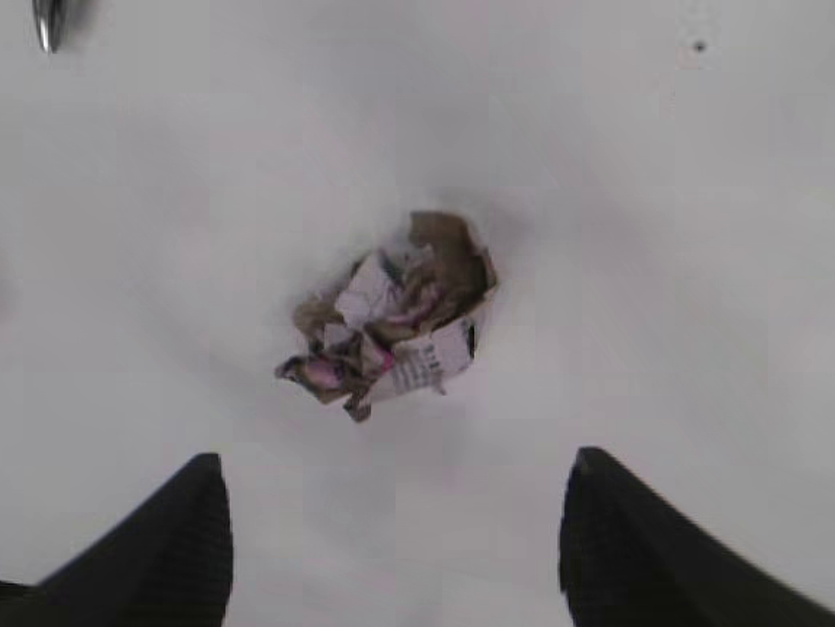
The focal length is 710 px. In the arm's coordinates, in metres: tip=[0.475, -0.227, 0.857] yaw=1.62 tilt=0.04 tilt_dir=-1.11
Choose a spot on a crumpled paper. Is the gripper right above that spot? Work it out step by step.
Crumpled paper: at (393, 325)
Spot straight below the gripper: (395, 356)
Error right in the image ≈ -0.001 m
Error up in the image ≈ 0.008 m
Image right, in the arm's axes = (cos(yaw), sin(yaw)) = (cos(1.62), sin(1.62)) = (-0.049, 0.999)
Image up, in the arm's axes = (-sin(yaw), cos(yaw)) = (-0.999, -0.049)
Move = error right × image right + error up × image up = -0.001 × (-0.049, 0.999) + 0.008 × (-0.999, -0.049) = (-0.008, -0.001) m
Goal = tip + move = (0.475, -0.227) + (-0.008, -0.001) = (0.467, -0.228) m
Distance to move = √((-0.008)² + (-0.001)²) = 0.008 m
Lined up (within 0.02 m)? 0.008 < 0.02, so yes
